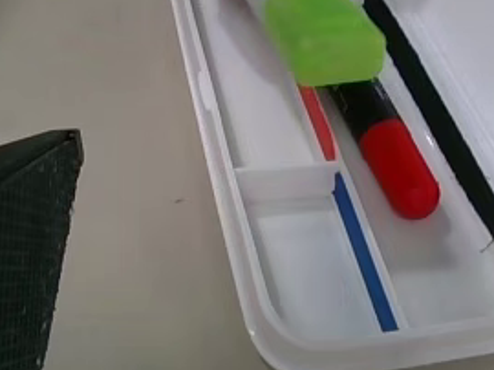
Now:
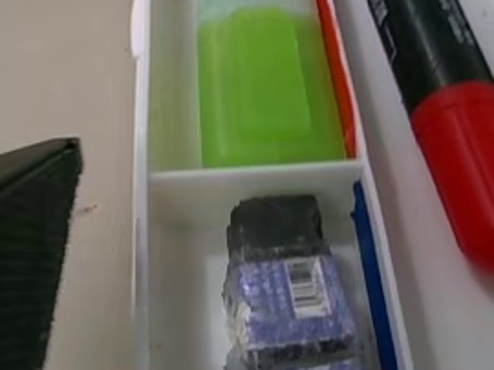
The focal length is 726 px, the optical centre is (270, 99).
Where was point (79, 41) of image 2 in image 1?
[151, 104]
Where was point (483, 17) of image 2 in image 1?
[390, 86]
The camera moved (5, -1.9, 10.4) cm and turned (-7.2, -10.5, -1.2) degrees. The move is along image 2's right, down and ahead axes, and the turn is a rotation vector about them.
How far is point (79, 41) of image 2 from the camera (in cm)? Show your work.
Match in image 1: (151, 104)
Lens distortion: small
Corrected for the turn = (151, 104) rotated by (7.2, 10.5, 1.2) degrees = (286, 12)
Shift in x = 286 - 79 = 207 px
Pixels from centre = 286 - 270 = 16 px
Depth = (focal length · move right - pixels from centre · move ahead) / shift = (726 · 5 - 16 · 10.4) / 207 = (3630 - 166.4) / 207 = 3463.6 / 207 = 16.7 cm
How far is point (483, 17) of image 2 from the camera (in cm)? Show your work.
Match in image 1: (390, 86)
Lens distortion: small
Corrected for the turn = (390, 86) rotated by (7.2, 10.5, 1.2) degrees = (536, -5)
Shift in x = 536 - 483 = 53 px
Pixels from centre = 536 - 270 = 266 px
Depth = (focal length · move right - pixels from centre · move ahead) / shift = (726 · 5 - 266 · 10.4) / 53 = (3630 - 2766.4) / 53 = 863.6 / 53 = 16.3 cm
